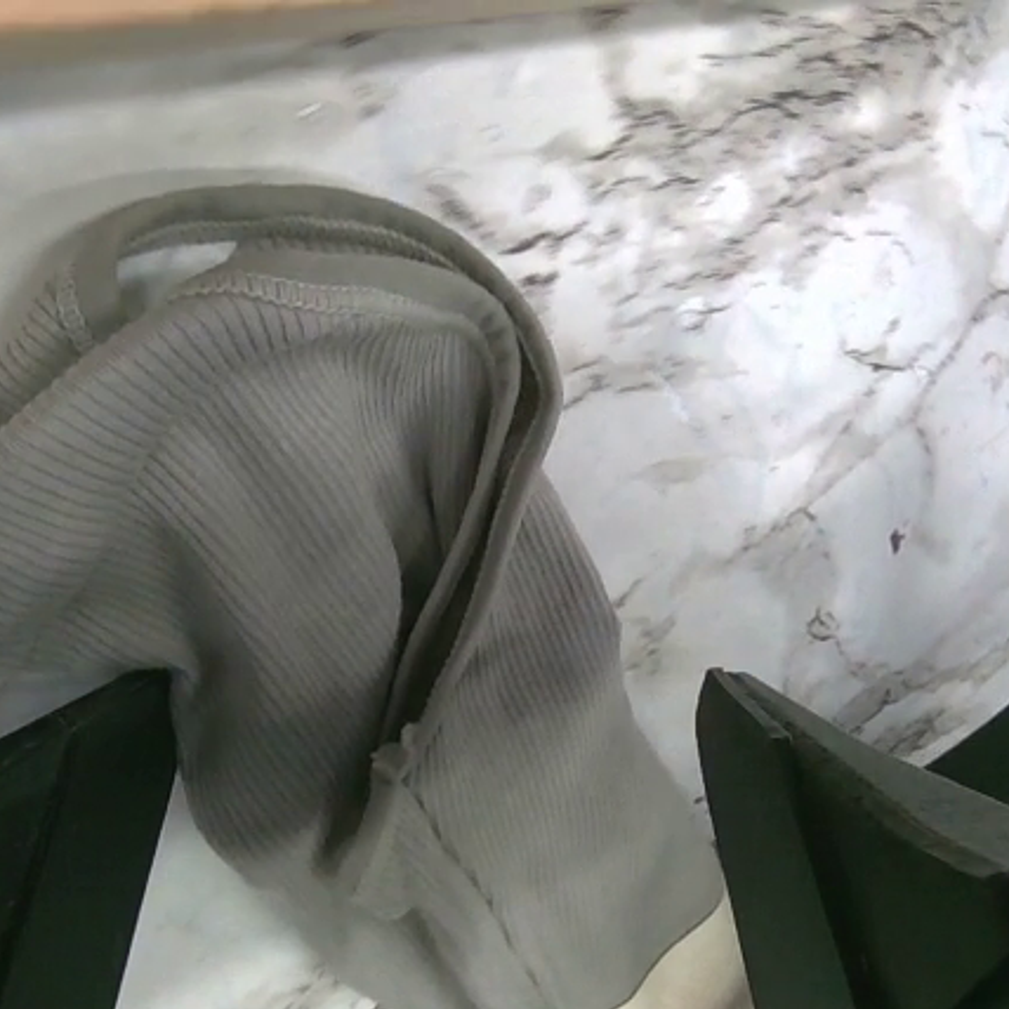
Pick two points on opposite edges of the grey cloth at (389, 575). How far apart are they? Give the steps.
Real span ≈ 9.8 cm
Endpoints: (200, 823), (553, 363)
Apparent span = √((553 - 200)² + (823 - 363)²) = 580 px
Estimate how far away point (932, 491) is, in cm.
25.1
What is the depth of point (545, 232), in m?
0.160
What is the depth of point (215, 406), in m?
0.127
